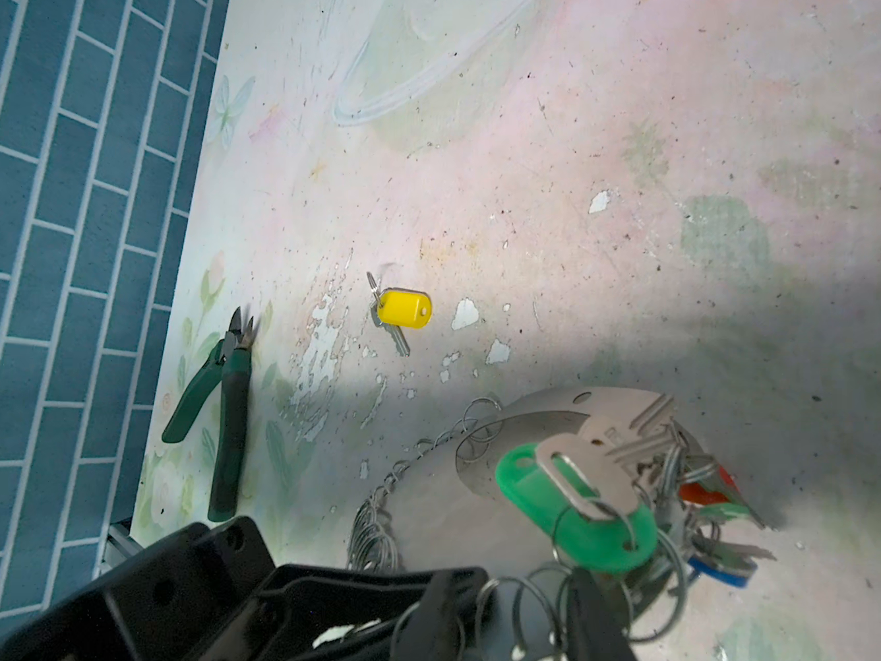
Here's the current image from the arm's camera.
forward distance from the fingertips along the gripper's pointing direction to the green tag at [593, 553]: 0.9 centimeters
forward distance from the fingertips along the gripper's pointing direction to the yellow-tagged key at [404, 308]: 21.8 centimeters
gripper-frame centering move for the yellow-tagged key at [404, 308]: 6.5 centimeters left, 3.2 centimeters down
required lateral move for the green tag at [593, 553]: right
